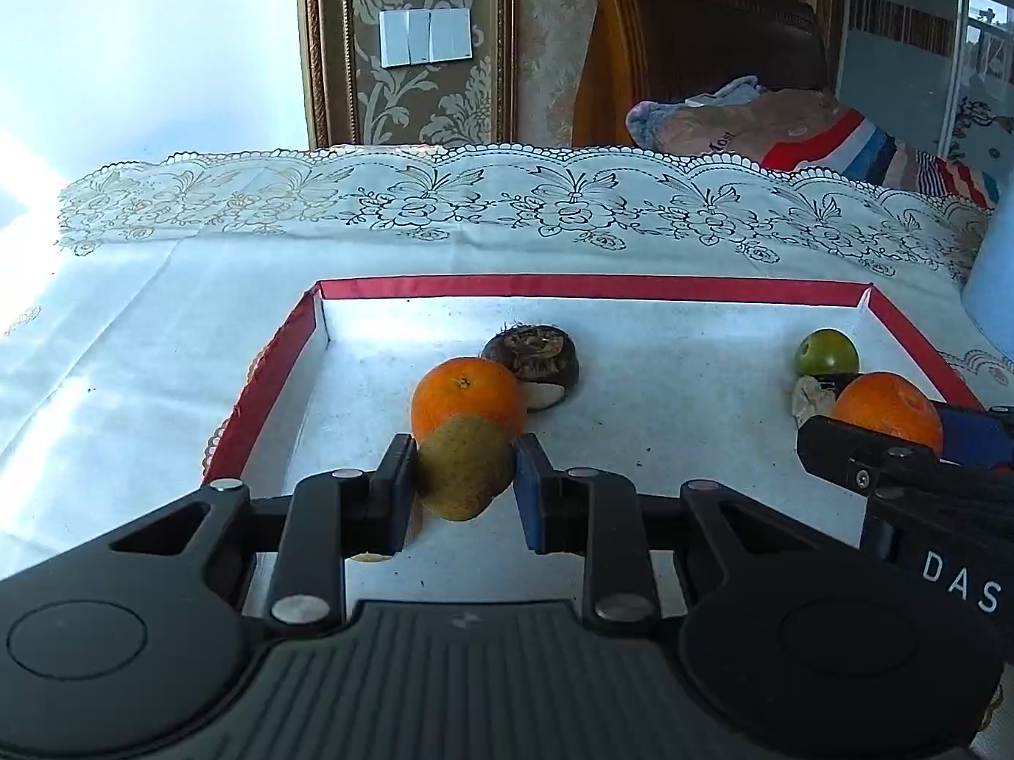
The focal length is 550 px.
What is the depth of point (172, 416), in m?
0.226
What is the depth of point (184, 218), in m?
0.417
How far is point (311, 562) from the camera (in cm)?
7.1
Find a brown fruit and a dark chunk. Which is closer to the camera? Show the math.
Brown fruit: at (463, 470), depth ≈ 13.0 cm
Dark chunk: at (533, 352), depth ≈ 22.9 cm
Compare the depths: 13.0 < 22.9
Answer: brown fruit
